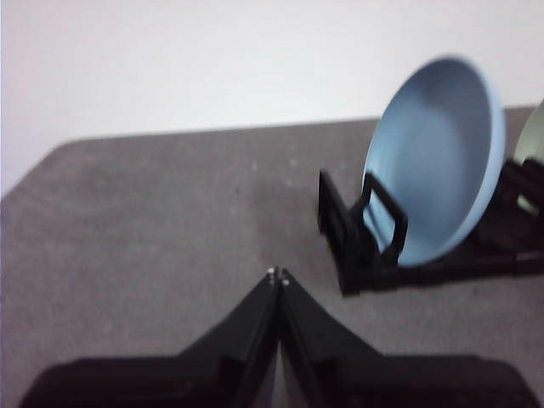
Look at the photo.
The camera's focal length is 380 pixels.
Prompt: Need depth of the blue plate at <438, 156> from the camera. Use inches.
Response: 14.7 inches

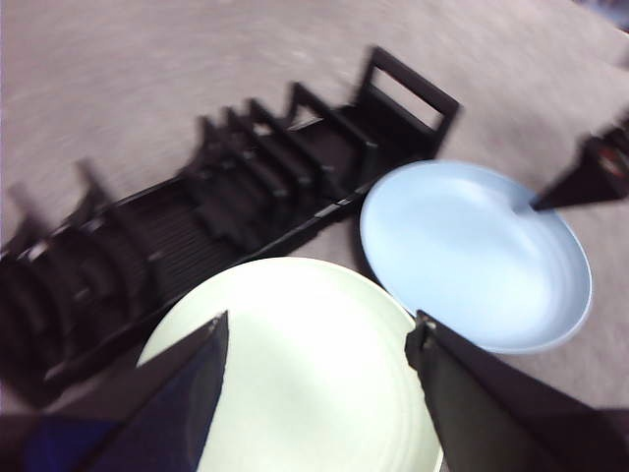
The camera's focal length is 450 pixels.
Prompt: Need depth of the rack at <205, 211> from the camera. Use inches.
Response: 14.9 inches

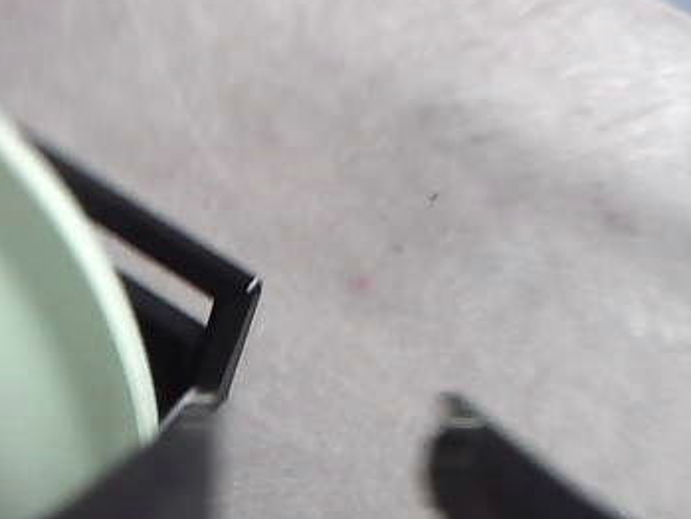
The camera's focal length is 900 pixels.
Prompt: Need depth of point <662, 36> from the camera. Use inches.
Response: 28.7 inches

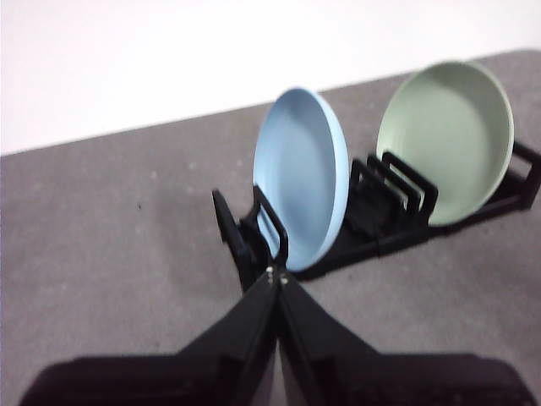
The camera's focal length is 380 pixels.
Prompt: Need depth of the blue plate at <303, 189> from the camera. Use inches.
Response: 17.1 inches

